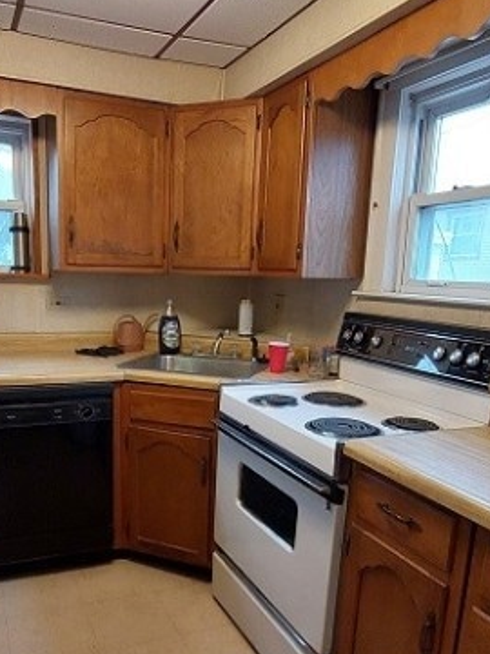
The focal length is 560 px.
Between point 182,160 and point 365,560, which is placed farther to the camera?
point 182,160

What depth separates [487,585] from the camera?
1.16m

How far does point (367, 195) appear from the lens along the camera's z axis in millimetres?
2495

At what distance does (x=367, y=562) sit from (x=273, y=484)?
43 cm

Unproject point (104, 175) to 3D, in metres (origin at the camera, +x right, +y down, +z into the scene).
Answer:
(-0.67, -0.69, 2.65)

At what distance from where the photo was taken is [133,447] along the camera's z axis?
2.39 meters

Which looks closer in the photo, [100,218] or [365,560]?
[365,560]

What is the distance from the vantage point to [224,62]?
288cm

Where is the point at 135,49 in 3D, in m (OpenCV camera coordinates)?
(-0.53, -1.25, 2.68)

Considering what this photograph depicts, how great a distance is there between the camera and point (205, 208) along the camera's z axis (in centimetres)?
274

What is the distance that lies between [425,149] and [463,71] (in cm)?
30

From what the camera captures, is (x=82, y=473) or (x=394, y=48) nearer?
(x=394, y=48)

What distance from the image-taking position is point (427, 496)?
1.28 metres

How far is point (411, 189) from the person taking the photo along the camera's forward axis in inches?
93.9

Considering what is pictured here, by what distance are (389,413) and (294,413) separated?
0.33 meters

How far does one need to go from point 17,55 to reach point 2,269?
0.95 metres

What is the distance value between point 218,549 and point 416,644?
1.03 meters

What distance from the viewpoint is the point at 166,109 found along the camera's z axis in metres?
2.77

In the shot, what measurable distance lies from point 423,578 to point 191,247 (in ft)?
6.18

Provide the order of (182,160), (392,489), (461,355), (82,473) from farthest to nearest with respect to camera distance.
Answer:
1. (182,160)
2. (82,473)
3. (461,355)
4. (392,489)

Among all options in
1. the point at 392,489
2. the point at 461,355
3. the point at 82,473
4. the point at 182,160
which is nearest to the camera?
the point at 392,489

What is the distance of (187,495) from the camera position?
92.1 inches

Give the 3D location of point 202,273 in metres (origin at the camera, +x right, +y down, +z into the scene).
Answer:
(-0.23, -0.25, 2.81)
